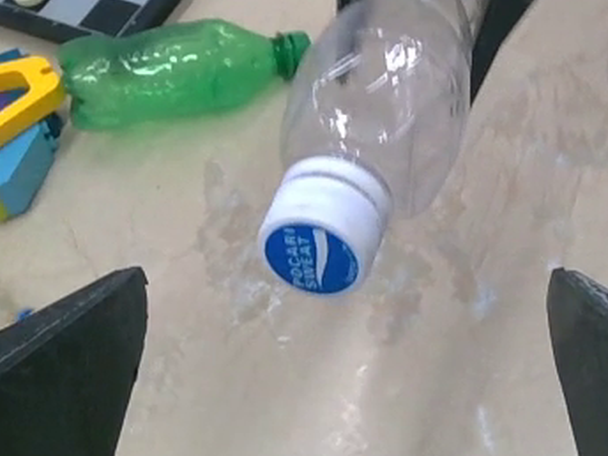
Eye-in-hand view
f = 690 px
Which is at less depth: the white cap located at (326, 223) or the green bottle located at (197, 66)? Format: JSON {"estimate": "white cap"}
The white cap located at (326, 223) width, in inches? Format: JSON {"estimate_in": 1}
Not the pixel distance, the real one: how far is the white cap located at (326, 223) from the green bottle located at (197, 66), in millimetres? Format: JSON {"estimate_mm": 306}
